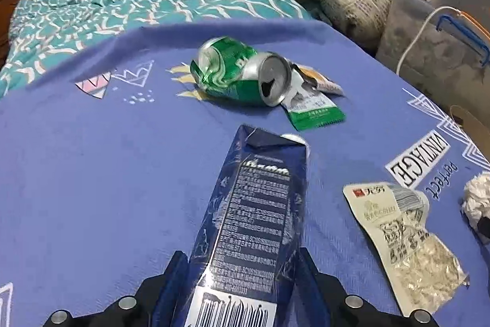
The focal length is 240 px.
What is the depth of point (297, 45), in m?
0.37
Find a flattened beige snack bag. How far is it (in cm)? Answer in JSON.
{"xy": [402, 237], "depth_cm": 14.8}
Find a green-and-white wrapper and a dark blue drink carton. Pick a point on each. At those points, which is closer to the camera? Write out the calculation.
Green-and-white wrapper: pixel (310, 109), depth ≈ 23.6 cm
Dark blue drink carton: pixel (251, 228), depth ≈ 11.2 cm
Comparison: 11.2 < 23.6
Closer to the camera: dark blue drink carton
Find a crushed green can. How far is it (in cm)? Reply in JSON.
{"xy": [244, 70], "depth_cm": 21.4}
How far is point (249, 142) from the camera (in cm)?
13.9
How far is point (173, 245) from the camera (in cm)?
15.1
